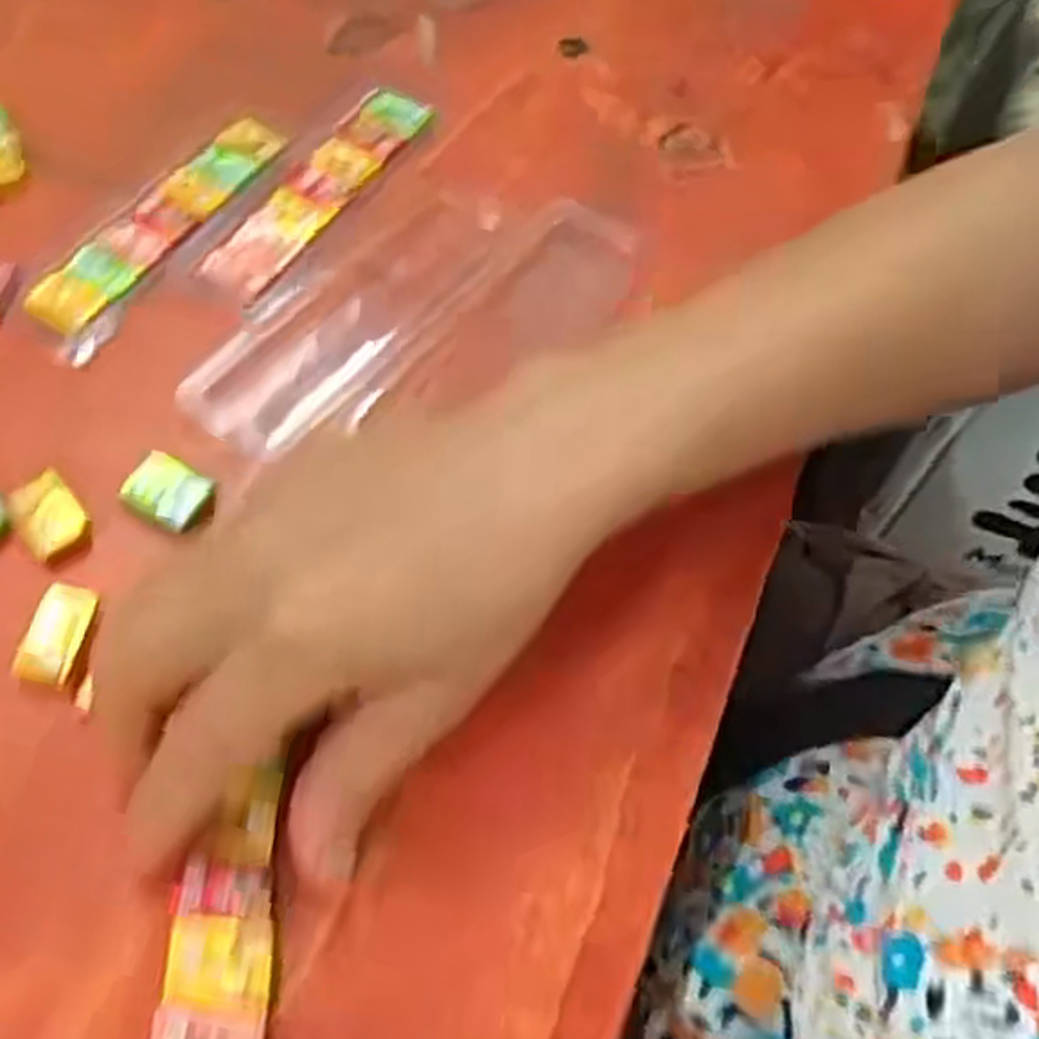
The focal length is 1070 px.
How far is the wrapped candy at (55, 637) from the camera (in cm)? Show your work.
Edge pixels: (76, 586), (39, 686)
Actual size ≈ 3.1 cm
Size in pixels = √((76 − 39)² + (686 − 586)²) = 107 px
Distance from the camera = focal length × actual size / size in pixels = 1070 × 3.1 / 107 = 31.0 cm
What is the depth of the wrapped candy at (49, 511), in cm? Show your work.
Edge pixels: (25, 483), (74, 552)
Actual size ≈ 2.6 cm
Size in pixels = √((74 − 25)² + (552 − 483)²) = 85 px
Distance from the camera = focal length × actual size / size in pixels = 1070 × 2.6 / 85 = 32.7 cm
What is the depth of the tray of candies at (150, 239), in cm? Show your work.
Edge pixels: (250, 117), (52, 332)
Actual size ≈ 10.9 cm
Size in pixels = √((250 − 52)² + (332 − 117)²) = 292 px
Distance from the camera = focal length × actual size / size in pixels = 1070 × 10.9 / 292 = 39.9 cm
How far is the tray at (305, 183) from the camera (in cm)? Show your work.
Edge pixels: (218, 288), (411, 95)
Actual size ≈ 10.5 cm
Size in pixels = √((411 − 218)² + (288 − 95)²) = 273 px
Distance from the camera = focal length × actual size / size in pixels = 1070 × 10.5 / 273 = 41.2 cm
